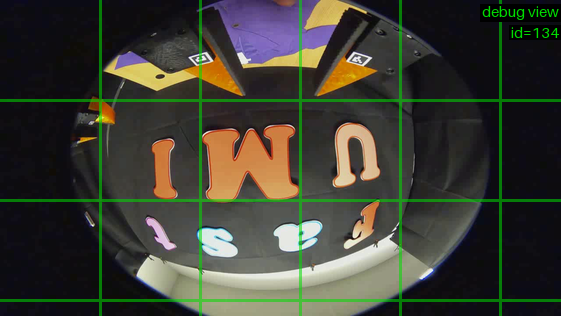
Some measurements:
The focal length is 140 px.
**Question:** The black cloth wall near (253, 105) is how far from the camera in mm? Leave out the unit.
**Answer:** 569

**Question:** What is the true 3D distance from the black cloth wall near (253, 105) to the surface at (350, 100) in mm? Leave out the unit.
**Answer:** 496

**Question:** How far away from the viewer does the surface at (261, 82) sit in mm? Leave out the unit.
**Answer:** 597

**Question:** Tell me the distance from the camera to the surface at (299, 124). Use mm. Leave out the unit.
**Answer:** 580

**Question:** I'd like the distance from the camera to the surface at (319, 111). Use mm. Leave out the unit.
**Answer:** 600

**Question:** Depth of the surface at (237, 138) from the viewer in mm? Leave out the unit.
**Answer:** 533

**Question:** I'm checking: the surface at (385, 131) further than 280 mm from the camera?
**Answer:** yes

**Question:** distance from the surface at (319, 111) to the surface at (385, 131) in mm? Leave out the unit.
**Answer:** 427

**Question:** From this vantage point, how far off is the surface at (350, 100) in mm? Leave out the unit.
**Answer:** 626

